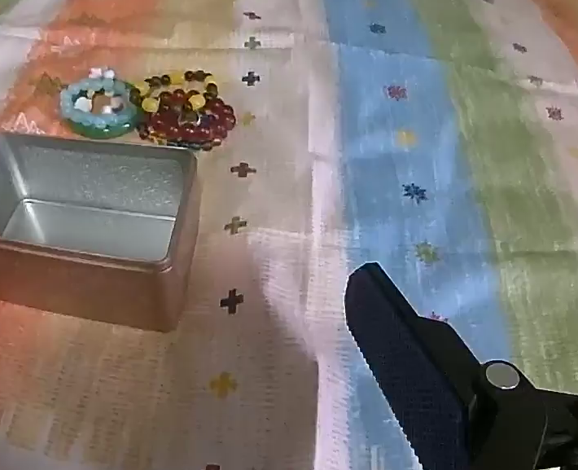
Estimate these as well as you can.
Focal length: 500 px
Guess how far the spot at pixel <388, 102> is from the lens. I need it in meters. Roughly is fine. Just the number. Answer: 0.45
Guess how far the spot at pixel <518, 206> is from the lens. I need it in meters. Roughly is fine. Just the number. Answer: 0.39
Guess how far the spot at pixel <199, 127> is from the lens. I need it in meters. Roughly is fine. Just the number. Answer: 0.40
